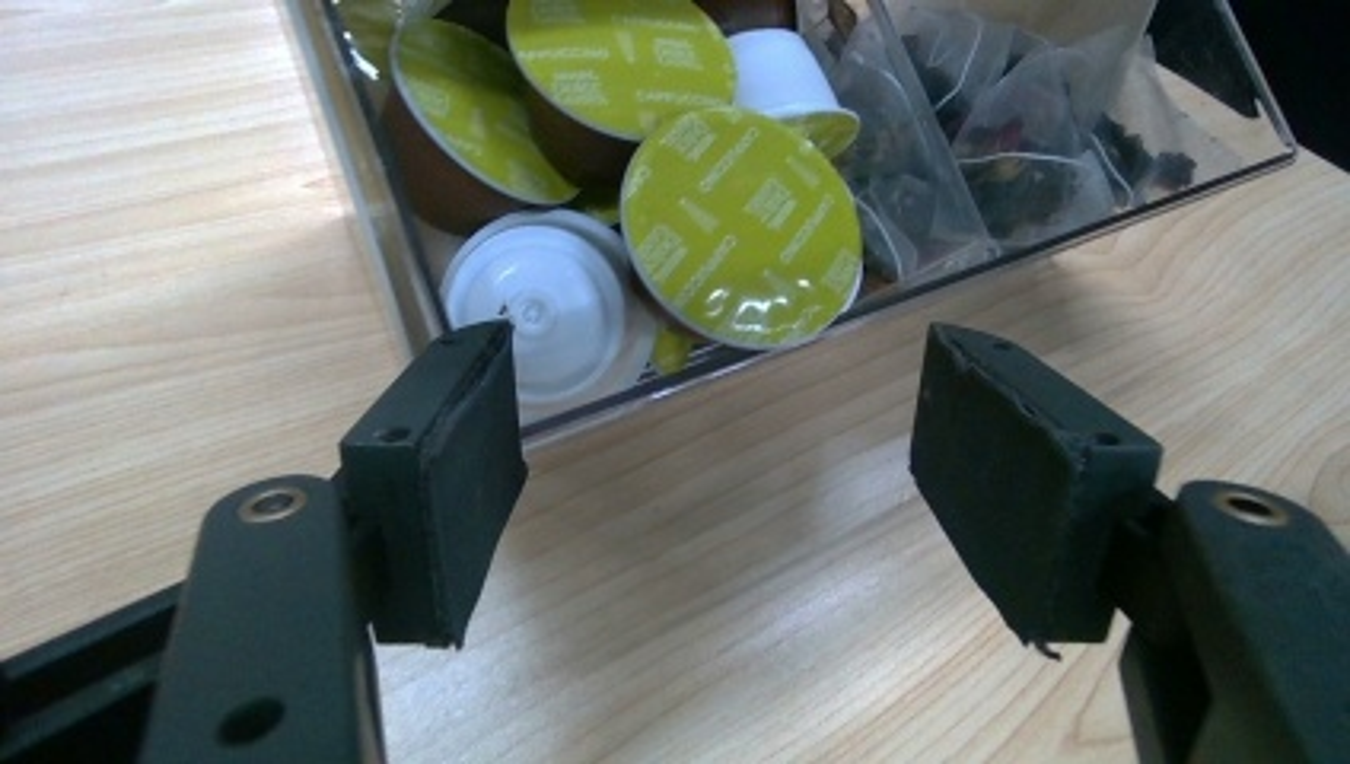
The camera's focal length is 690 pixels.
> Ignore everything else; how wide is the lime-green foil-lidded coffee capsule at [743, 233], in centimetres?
roughly 5.3 centimetres
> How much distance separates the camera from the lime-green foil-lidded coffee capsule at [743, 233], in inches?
That's 5.5 inches.
